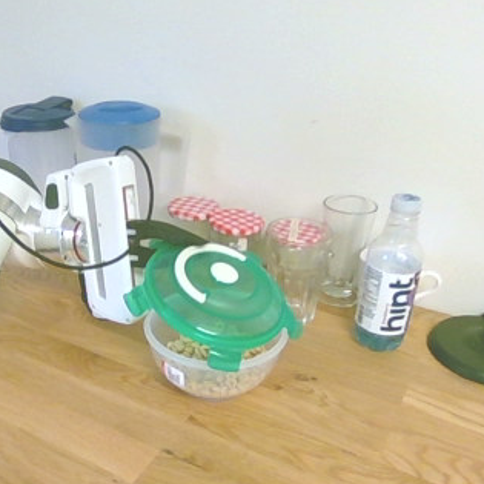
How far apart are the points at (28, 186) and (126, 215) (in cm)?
13.5
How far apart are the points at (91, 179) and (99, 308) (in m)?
0.163
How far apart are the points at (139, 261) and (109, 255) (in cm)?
3.9
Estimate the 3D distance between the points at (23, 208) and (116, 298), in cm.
16.1
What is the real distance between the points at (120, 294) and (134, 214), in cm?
9.8
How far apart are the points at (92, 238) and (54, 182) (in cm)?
8.1
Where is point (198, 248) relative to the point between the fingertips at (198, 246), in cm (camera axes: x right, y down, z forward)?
0.0, 0.2, 0.1
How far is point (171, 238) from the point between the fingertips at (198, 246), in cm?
3.2
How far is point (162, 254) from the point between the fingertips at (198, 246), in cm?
4.6
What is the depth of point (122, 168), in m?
0.687
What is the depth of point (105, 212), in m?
0.703
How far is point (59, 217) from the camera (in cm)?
72.3
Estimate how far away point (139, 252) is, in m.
0.702
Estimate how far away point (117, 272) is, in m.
0.722
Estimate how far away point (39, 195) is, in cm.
77.1
